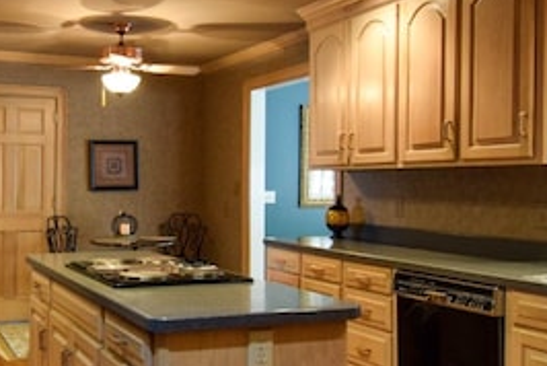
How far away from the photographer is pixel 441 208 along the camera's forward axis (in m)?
4.17

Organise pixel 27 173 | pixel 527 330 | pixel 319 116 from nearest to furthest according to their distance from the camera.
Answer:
pixel 527 330 → pixel 319 116 → pixel 27 173

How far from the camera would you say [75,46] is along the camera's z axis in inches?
223

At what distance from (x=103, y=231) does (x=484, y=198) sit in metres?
3.54

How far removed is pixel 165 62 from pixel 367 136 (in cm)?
279

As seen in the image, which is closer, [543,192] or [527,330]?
[527,330]

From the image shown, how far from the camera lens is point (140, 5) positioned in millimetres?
4402

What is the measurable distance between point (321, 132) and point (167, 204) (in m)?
2.54

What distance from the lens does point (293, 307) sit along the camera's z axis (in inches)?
83.6

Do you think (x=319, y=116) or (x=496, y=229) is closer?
(x=496, y=229)

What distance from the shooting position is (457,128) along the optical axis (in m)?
3.66

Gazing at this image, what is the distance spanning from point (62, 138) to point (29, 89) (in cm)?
52

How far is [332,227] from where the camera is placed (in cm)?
472

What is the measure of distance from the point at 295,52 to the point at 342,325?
3.52 meters

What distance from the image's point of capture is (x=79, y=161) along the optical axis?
244 inches

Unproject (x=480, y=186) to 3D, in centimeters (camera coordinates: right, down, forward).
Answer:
(102, 2, 395)

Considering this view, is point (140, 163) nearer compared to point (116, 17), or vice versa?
point (116, 17)

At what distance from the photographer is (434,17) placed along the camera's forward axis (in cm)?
377

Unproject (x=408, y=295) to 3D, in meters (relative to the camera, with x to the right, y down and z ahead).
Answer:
(0.59, 0.52, 3.47)

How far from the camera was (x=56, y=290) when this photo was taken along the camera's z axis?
279 cm

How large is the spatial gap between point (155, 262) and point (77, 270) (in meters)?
0.36

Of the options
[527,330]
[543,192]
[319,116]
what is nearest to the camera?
[527,330]

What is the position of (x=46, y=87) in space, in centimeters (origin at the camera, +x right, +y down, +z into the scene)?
(-198, -85, 598)
